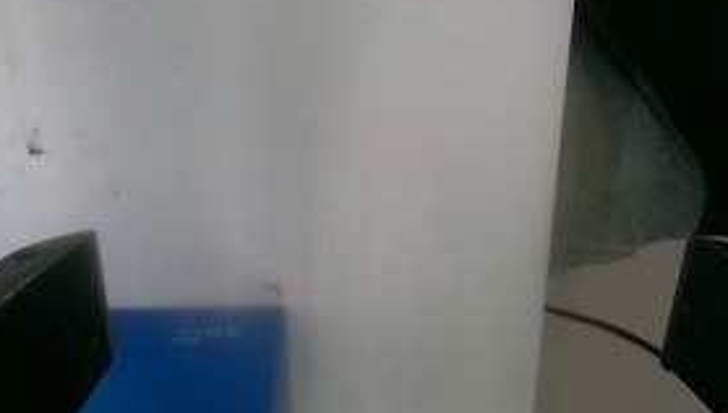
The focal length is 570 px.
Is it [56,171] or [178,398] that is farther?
[56,171]

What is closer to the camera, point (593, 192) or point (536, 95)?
point (536, 95)

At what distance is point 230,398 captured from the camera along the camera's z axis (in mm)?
222

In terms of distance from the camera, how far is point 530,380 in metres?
0.33

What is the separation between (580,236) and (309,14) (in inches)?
9.71

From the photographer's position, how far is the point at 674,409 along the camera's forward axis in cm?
118.1

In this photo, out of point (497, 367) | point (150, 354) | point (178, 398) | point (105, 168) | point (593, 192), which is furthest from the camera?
point (593, 192)

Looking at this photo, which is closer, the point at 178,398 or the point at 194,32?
the point at 178,398

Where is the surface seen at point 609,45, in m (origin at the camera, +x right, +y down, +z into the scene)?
(0.158, -0.104, 0.382)

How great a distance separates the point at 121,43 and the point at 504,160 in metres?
0.19

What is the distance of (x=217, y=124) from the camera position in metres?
0.27

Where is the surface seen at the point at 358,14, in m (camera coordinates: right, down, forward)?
(-0.003, -0.087, 0.263)

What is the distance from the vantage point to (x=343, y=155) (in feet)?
0.92

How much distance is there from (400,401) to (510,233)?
114 millimetres

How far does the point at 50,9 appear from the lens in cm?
25.1

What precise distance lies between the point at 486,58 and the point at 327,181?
0.10 metres

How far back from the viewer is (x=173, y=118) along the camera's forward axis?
0.882 feet

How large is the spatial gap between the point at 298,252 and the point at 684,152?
26.2 centimetres

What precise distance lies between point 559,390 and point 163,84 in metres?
1.08

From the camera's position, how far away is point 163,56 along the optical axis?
26.1 centimetres

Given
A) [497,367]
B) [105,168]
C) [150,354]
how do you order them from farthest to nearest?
[497,367]
[105,168]
[150,354]

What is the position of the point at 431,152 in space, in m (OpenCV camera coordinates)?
(0.033, -0.026, 0.284)

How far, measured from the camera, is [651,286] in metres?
1.04
